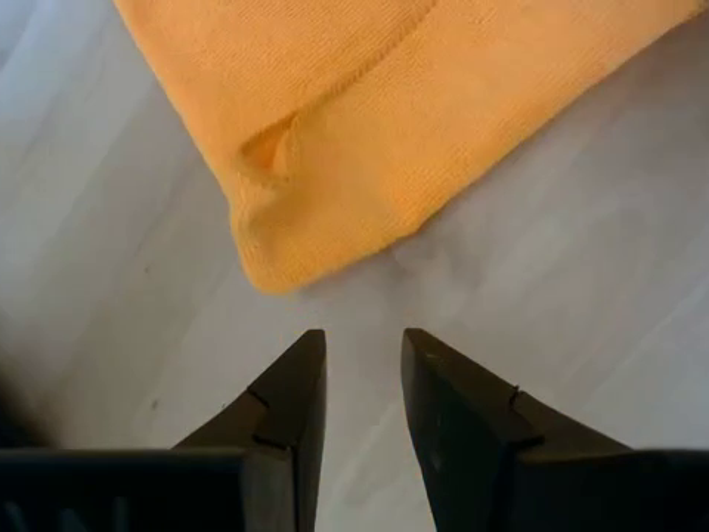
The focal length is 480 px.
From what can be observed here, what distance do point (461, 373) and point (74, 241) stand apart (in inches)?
9.11

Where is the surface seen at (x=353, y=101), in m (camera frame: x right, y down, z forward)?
(-0.001, -0.071, 0.208)

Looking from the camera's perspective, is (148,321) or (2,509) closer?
(2,509)

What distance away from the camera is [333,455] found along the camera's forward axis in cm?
20.4

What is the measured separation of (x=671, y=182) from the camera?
0.184 meters

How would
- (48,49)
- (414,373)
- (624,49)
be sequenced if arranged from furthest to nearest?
1. (48,49)
2. (624,49)
3. (414,373)

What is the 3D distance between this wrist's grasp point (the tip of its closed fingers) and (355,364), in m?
0.097

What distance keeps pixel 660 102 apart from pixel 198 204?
0.194 metres

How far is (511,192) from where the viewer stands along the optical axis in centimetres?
19.5

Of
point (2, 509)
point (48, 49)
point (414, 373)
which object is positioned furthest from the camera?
point (48, 49)

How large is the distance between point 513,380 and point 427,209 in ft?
0.246

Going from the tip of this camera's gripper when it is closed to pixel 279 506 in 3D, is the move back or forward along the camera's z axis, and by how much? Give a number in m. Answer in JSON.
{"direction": "back", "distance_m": 0.063}

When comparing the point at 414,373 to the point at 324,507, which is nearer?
the point at 414,373

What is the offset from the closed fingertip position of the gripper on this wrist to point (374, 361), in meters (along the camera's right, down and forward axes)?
(0.008, 0.020, 0.093)

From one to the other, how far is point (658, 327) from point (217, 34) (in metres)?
0.218

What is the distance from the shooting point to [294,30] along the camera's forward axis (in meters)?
0.206

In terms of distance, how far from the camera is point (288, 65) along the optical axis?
207mm

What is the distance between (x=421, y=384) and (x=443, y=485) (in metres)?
0.017

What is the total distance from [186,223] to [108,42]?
111 millimetres

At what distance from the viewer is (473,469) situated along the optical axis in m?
0.066

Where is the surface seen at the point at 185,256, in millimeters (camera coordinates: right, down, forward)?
(-82, -5, 225)

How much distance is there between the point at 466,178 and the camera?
19.5 centimetres

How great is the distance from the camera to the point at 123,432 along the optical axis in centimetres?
22.6

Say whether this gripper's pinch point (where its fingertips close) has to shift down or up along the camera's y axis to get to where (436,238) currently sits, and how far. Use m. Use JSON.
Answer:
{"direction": "up", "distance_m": 0.031}

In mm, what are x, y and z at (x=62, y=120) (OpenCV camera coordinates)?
(-159, -79, 246)

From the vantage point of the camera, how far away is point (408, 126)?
0.202 metres

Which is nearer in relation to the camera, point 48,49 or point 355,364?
point 355,364
